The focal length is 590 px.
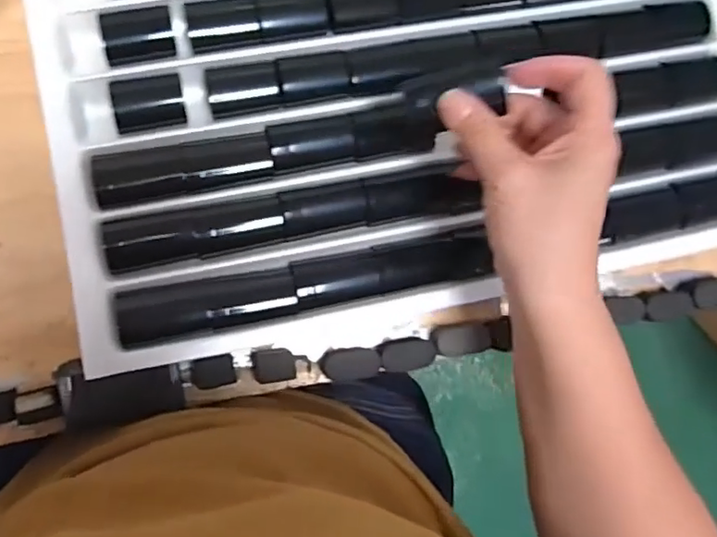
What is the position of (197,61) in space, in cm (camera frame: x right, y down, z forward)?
(-10.9, -13.8, 36.8)

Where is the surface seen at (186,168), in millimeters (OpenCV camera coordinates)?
(-114, -66, 365)

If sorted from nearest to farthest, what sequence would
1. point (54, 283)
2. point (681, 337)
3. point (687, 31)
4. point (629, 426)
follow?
point (629, 426) → point (54, 283) → point (687, 31) → point (681, 337)

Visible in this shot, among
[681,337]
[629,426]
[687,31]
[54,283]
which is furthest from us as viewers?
[681,337]

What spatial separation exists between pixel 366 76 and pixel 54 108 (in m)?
0.206

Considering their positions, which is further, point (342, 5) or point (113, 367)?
point (342, 5)

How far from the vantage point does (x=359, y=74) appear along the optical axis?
1.293 ft

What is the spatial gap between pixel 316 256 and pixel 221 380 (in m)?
0.102

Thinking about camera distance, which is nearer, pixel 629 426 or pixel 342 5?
pixel 629 426

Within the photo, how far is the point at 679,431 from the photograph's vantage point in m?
1.408

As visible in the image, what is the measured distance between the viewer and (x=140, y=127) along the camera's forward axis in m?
0.359

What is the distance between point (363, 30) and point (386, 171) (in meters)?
0.097

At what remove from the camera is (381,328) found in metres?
0.420

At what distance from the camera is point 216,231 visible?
0.363 meters

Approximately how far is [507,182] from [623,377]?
0.384 feet

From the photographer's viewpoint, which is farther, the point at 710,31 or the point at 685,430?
the point at 685,430

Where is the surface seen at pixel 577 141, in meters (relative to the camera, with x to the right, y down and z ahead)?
(0.109, -0.066, 0.314)

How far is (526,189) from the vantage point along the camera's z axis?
0.312 m

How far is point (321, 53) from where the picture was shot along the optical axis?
388mm

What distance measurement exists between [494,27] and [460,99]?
0.124 meters

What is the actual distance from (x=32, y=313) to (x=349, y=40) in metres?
0.277

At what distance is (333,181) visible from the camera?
390mm

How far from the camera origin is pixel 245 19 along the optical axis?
0.375m
